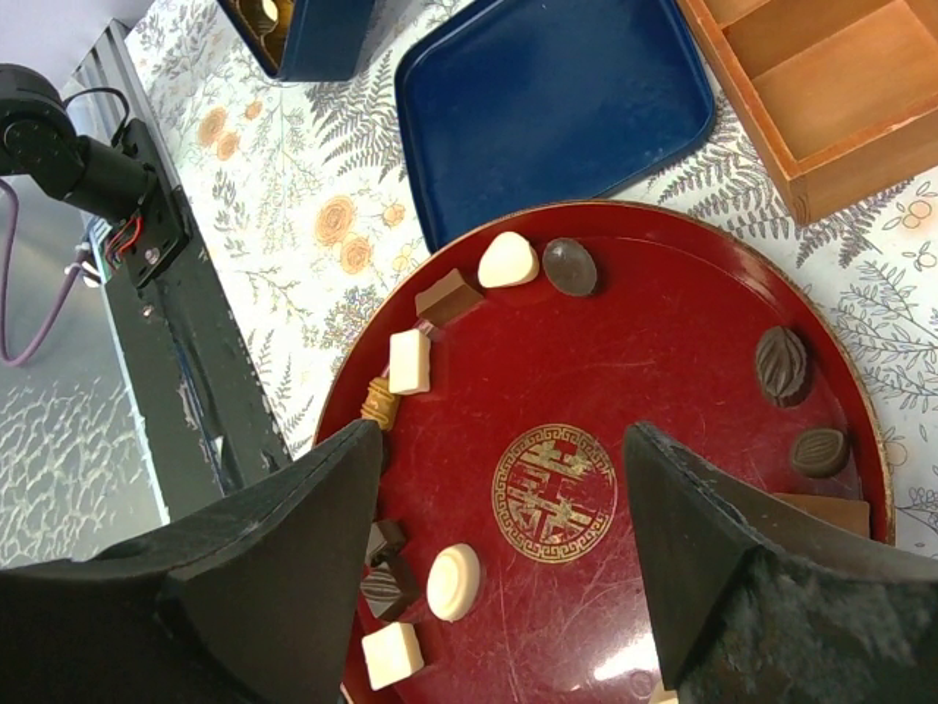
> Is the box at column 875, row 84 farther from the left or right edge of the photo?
left
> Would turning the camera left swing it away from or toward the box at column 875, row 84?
away from
